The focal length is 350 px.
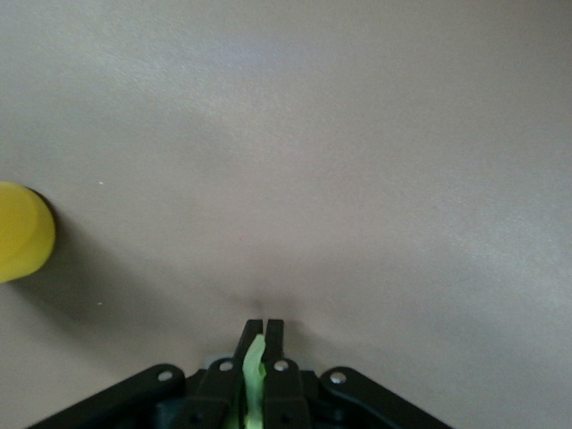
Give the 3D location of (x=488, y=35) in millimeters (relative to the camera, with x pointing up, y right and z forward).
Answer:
(82, 91, 155)

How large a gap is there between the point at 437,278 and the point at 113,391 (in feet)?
0.46

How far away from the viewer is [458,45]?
0.16 metres

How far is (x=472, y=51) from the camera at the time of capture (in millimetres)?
156

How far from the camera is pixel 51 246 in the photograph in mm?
167

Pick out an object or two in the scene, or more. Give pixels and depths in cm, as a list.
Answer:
- yellow squeeze bottle (22, 230): 14.9 cm
- green lettuce leaf (256, 359): 13.0 cm

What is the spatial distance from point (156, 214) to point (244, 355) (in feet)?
0.26

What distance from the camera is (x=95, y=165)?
0.546ft

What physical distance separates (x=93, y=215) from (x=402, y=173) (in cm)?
15.0

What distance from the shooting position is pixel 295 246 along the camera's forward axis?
166 millimetres

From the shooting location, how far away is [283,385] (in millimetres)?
108

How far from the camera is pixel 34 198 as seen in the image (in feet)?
0.53

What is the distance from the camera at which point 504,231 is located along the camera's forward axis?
0.16m

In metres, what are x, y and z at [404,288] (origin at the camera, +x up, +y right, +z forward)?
(-0.035, 0.056, 0.166)

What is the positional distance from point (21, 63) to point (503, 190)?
0.774 ft
